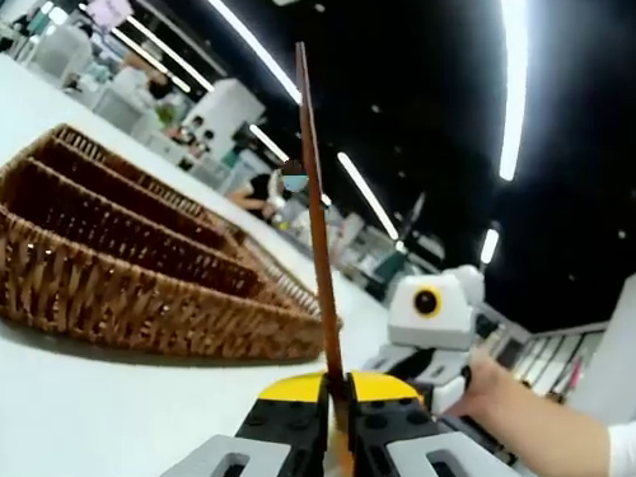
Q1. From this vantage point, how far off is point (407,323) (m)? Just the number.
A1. 0.22

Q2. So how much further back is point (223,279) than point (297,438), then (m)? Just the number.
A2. 0.19

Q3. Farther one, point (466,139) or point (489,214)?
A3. point (489,214)

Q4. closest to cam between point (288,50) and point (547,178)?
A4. point (547,178)

